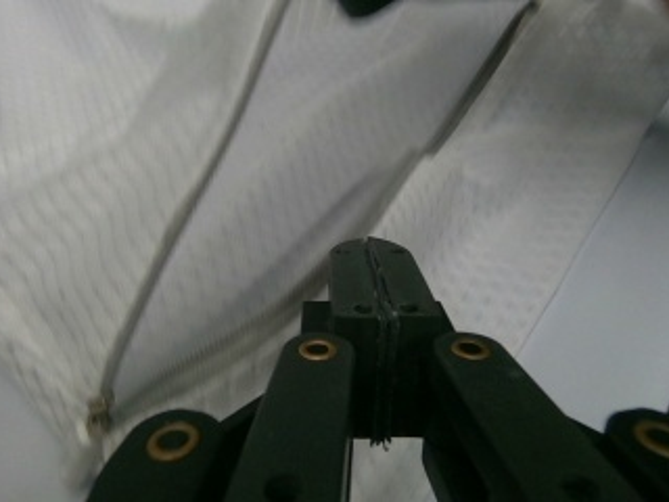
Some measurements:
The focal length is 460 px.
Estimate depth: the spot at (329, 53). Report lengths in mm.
210 mm

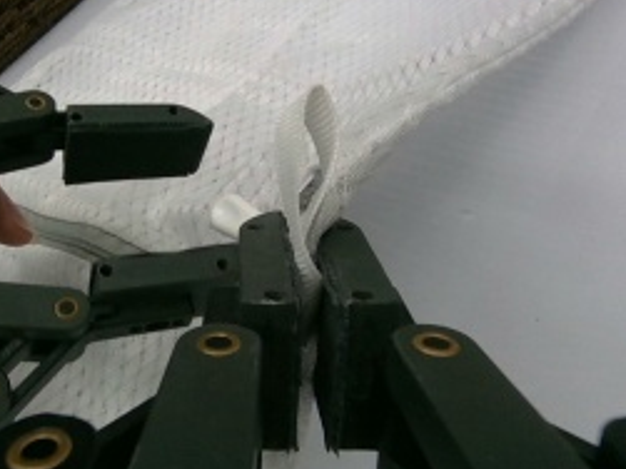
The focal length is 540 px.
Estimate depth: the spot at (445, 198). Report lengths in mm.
206 mm

